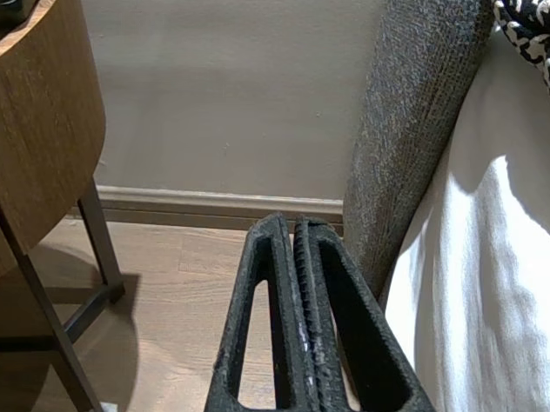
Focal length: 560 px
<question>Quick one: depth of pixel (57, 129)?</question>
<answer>42.4 centimetres</answer>
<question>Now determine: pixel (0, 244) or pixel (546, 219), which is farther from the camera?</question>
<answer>Pixel (0, 244)</answer>
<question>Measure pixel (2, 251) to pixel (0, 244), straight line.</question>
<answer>0.7 centimetres</answer>
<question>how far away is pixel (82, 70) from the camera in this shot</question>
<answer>44.1 centimetres</answer>
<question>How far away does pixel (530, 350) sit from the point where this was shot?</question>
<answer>32.5 centimetres</answer>
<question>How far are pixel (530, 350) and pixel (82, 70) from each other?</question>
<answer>37.1 centimetres</answer>
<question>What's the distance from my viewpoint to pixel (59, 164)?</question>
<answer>44.0 centimetres</answer>
